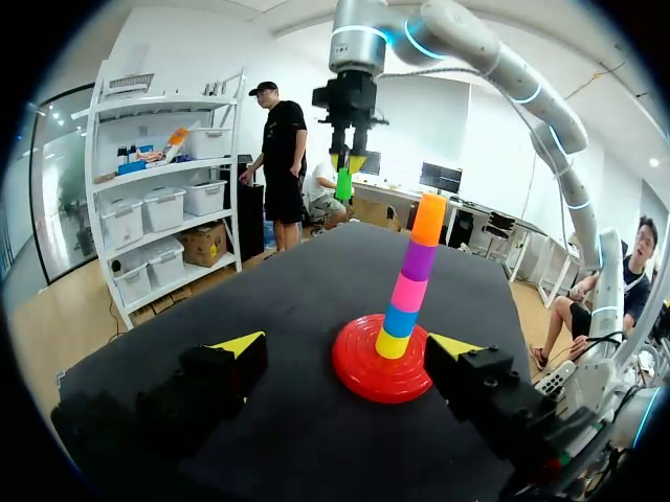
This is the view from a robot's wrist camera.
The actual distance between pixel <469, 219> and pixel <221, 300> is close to 278 cm.
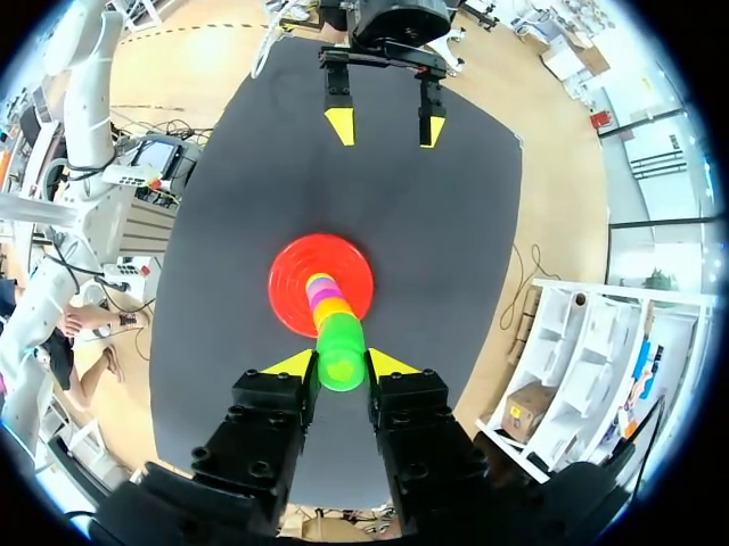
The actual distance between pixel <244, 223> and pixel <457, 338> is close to 46 cm.
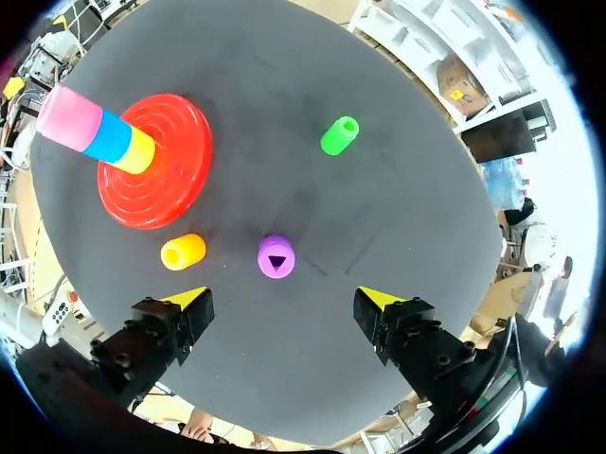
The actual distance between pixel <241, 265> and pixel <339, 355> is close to 19 cm.
